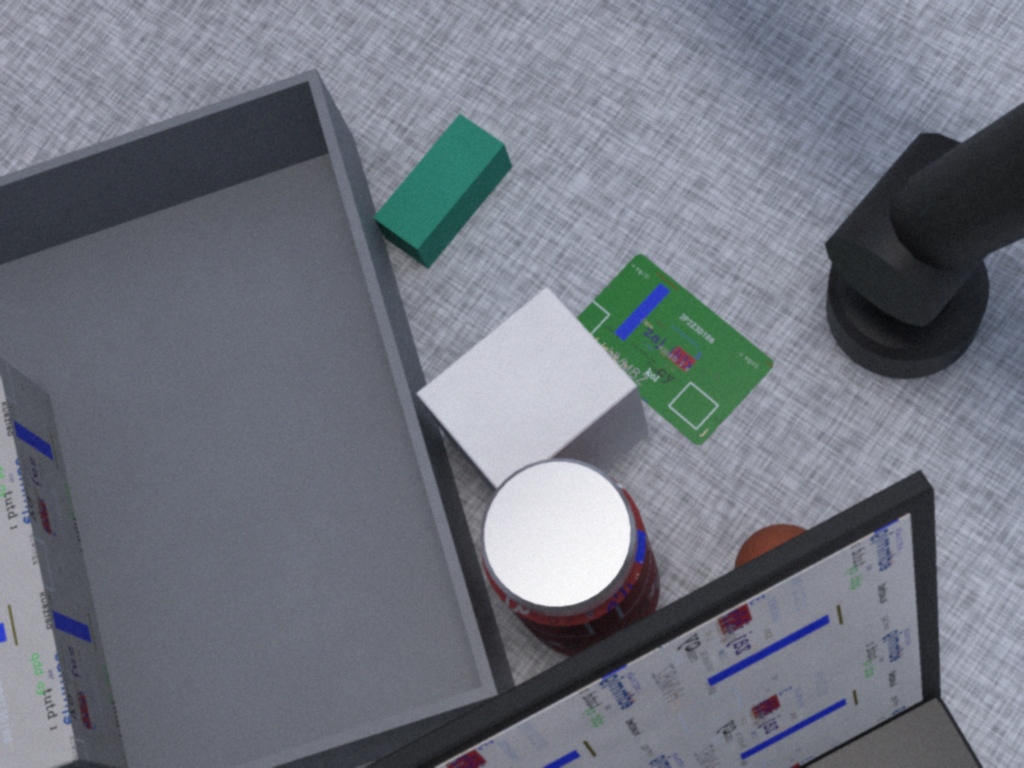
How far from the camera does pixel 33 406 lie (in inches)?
30.46

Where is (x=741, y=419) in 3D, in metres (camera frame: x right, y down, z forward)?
(0.106, 0.016, 0.753)

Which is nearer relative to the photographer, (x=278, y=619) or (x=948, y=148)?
(x=948, y=148)

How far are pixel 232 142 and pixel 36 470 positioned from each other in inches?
7.10

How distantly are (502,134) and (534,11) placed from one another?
70mm

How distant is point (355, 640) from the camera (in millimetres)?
746

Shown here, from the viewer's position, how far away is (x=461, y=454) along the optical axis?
76.2 centimetres

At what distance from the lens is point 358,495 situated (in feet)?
2.51

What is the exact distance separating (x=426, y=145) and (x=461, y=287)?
7.9 centimetres

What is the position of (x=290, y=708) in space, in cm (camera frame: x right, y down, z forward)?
(-10.1, 14.7, 74.1)

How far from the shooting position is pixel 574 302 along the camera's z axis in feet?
2.56

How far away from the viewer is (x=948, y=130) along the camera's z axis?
30.68 inches

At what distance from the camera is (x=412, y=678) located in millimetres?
737

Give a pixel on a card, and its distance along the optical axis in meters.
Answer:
(674, 348), 0.767 meters

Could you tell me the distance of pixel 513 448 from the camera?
0.68 m

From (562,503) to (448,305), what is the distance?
19.0 centimetres

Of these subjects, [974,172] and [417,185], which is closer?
[974,172]

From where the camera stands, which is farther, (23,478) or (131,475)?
(131,475)

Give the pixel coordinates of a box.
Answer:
(536, 396)
